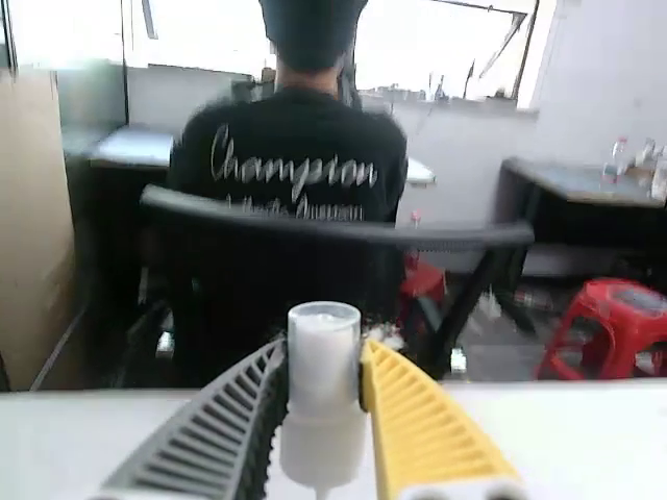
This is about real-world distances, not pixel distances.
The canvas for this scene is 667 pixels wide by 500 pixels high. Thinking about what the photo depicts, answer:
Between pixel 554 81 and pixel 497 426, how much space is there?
6.733ft

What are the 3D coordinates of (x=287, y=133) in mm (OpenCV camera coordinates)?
(-59, -166, 692)

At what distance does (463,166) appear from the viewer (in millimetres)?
2190

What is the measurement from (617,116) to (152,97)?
2.060 metres

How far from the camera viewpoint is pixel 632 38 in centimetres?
204.8

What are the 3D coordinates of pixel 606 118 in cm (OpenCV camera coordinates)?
(128.9, -59.3, 218.3)

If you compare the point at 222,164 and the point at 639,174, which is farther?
the point at 639,174

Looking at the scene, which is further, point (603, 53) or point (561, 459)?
point (603, 53)

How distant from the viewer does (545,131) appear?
2.177 metres

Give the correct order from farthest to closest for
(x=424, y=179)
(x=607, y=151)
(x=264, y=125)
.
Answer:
(x=607, y=151)
(x=424, y=179)
(x=264, y=125)

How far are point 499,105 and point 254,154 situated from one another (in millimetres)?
1735

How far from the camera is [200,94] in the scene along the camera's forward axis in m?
1.906

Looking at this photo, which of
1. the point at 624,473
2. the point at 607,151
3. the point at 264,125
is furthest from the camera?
the point at 607,151

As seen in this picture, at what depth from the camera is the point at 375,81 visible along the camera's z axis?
2018 mm

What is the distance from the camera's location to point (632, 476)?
0.429 metres

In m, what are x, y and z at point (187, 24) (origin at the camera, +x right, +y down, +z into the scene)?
(-0.537, -0.851, 1.813)

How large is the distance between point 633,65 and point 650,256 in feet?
2.823

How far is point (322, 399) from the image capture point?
0.124 m

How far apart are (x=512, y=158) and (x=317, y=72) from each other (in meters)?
1.748

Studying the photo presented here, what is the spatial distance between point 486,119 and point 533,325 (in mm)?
924

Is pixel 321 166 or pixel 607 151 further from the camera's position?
pixel 607 151

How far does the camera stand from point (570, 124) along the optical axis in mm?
2177

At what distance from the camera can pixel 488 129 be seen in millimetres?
2141
